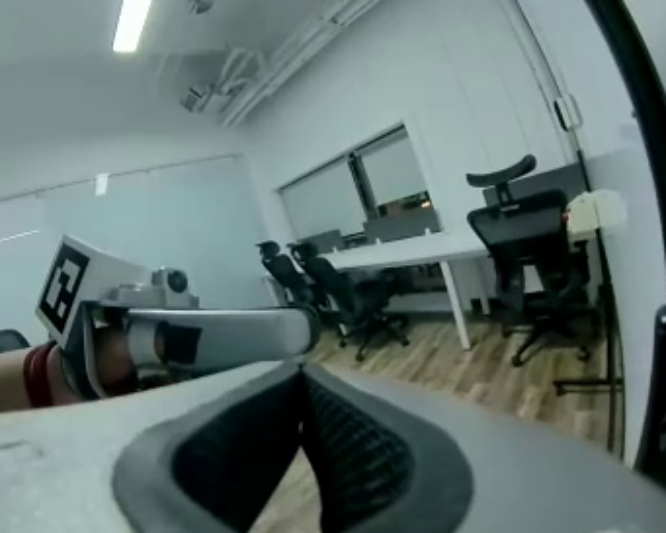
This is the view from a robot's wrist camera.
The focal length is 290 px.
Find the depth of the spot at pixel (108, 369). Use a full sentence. The distance between the lens and the spot at pixel (108, 369) is 7.2 inches.
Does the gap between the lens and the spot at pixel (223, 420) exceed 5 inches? No
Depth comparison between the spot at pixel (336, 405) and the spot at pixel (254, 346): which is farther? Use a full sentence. As for the spot at pixel (336, 405) and the spot at pixel (254, 346), the farther away is the spot at pixel (254, 346).
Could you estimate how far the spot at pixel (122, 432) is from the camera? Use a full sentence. The depth of the spot at pixel (122, 432) is 2.4 inches.
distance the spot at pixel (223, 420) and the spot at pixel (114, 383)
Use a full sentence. The actual distance between the spot at pixel (223, 420) and the spot at pixel (114, 383) is close to 6.8 inches.
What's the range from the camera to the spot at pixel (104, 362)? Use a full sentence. The spot at pixel (104, 362) lies at roughly 7.1 inches from the camera.
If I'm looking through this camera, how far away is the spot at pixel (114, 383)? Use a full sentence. The spot at pixel (114, 383) is at a depth of 7.3 inches.
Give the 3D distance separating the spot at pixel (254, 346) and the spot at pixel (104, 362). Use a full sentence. Going straight from the spot at pixel (254, 346) to the spot at pixel (104, 362) covers 5.0 inches.
